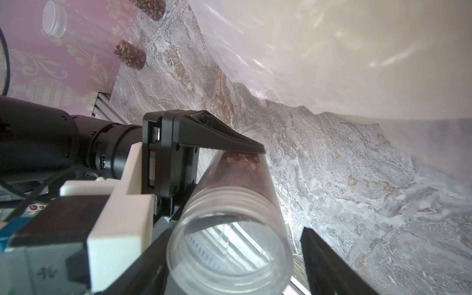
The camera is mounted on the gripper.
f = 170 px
1. Quick one: lateral offset from the jaws to the plastic bag at (371,58) in inches?
1.5 inches right, more or less.
2. Need the vertical delta between the gripper's pointing axis and the plastic bag at (371,58) in gripper coordinates. In inches, please.
Jog 3.4 inches up.
